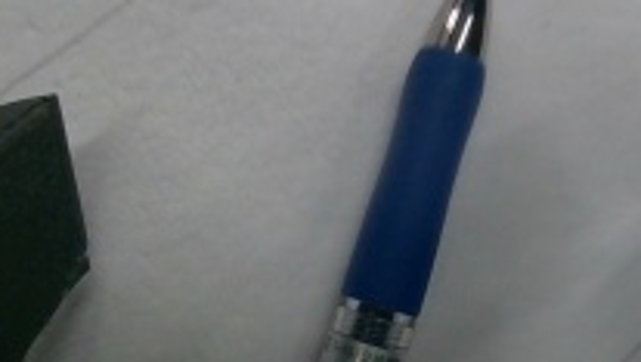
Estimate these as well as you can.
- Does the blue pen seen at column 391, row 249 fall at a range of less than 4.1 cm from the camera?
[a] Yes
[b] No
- b
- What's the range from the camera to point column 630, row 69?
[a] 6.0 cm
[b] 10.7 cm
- b
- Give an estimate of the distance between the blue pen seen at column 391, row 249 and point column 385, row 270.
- 0.3 cm
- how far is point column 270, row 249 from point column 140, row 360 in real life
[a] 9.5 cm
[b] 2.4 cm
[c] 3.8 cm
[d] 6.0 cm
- b
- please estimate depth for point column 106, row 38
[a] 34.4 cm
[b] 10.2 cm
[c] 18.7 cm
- b
